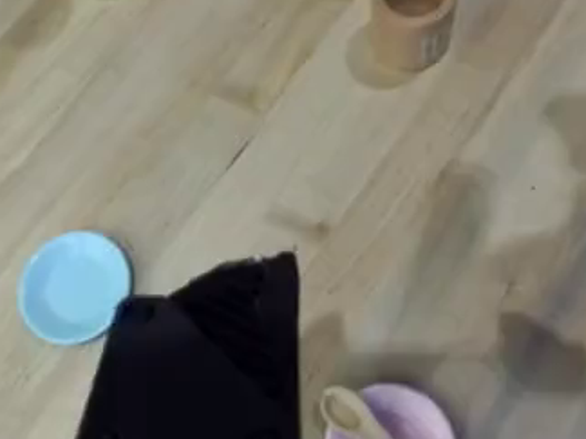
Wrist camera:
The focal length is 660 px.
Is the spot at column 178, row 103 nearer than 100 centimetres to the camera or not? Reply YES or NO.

YES

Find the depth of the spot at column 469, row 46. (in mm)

I'd estimate 487 millimetres.

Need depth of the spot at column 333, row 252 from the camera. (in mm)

The camera is 451 millimetres from the spot at column 333, row 252.

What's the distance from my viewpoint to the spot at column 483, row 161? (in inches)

Looks like 18.1 inches.

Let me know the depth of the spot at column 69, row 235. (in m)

0.464 metres or so.

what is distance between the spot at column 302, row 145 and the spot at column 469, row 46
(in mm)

Just about 145 millimetres.

